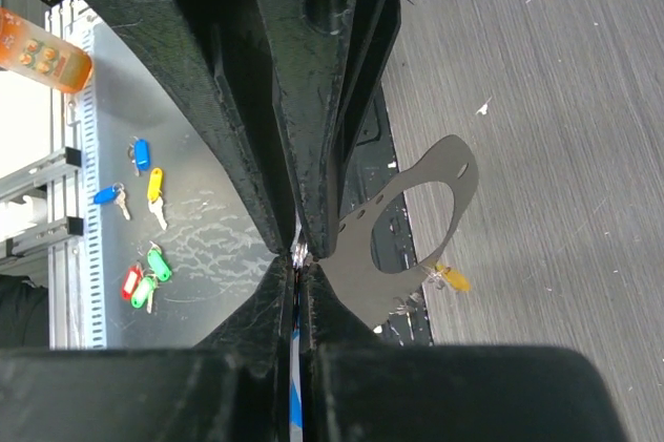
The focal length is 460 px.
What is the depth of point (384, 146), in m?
0.513
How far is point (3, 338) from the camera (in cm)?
76.0
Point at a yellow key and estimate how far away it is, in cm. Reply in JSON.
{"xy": [157, 177], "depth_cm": 64.7}
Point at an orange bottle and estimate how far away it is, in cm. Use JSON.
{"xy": [7, 39], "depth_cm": 62.9}
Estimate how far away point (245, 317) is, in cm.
9.3
